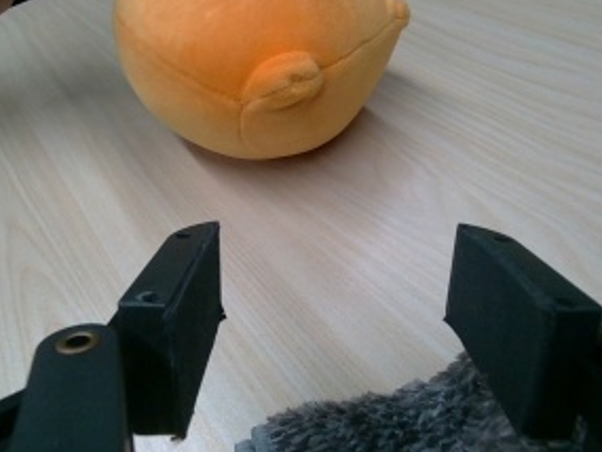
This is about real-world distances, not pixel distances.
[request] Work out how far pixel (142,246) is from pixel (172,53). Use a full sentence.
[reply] In the real scene, pixel (142,246) and pixel (172,53) are separated by 9.4 cm, point to point.
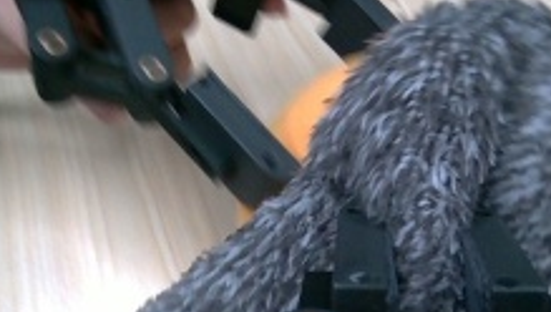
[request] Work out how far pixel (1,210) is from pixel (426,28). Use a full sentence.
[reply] In the real scene, pixel (1,210) and pixel (426,28) are separated by 23.5 cm, point to point.
